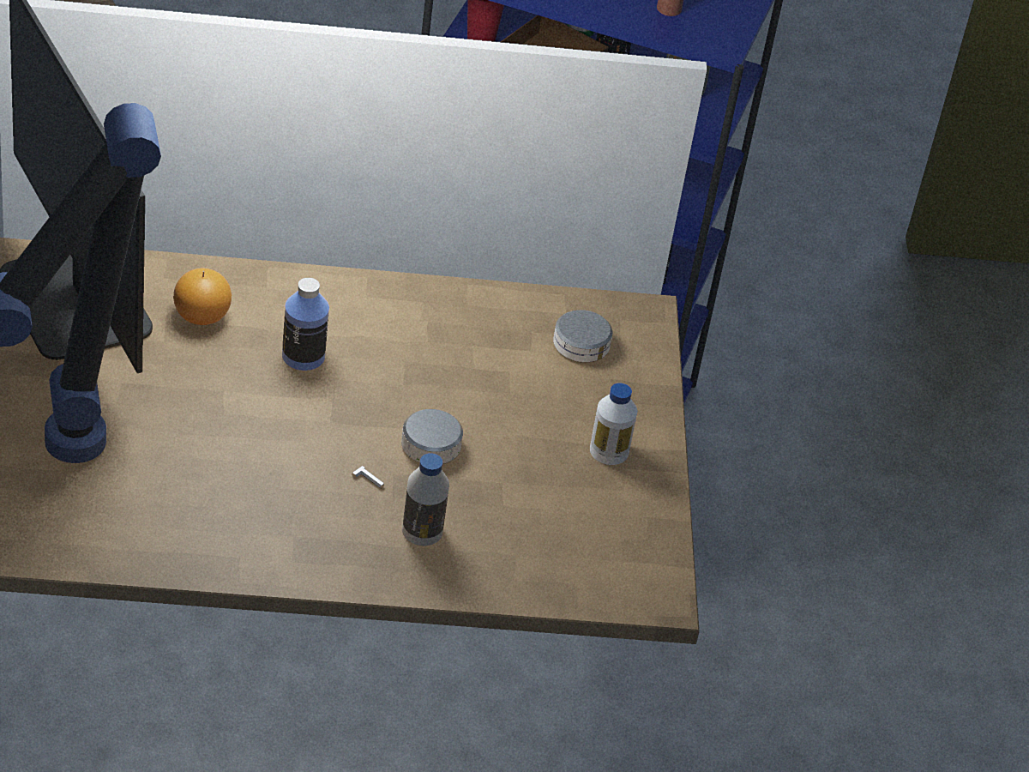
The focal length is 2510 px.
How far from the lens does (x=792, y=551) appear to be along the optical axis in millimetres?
4795

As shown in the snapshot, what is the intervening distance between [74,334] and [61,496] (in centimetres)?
23.4

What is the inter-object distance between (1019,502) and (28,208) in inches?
82.11

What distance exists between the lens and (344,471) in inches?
137.51

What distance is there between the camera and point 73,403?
11.060 feet

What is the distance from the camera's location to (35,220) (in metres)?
4.002

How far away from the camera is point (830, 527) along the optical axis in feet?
15.922

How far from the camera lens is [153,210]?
13.083ft

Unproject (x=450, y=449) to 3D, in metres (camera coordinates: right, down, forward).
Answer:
(-0.089, 0.088, 3.505)

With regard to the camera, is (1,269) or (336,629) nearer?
(1,269)

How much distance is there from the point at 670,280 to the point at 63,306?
141.3 centimetres

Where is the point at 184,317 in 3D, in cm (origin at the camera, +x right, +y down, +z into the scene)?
(-47.9, -9.9, 364.7)

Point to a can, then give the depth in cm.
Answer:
(582, 335), 370.0 cm

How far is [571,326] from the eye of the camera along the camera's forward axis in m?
3.712

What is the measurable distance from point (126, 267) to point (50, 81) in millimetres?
312

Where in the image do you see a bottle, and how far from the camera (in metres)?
(425, 502), 3.349 metres

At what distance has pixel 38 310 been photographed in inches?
143.40

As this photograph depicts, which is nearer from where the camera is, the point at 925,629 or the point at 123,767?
the point at 123,767

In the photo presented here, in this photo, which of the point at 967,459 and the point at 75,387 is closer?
the point at 75,387
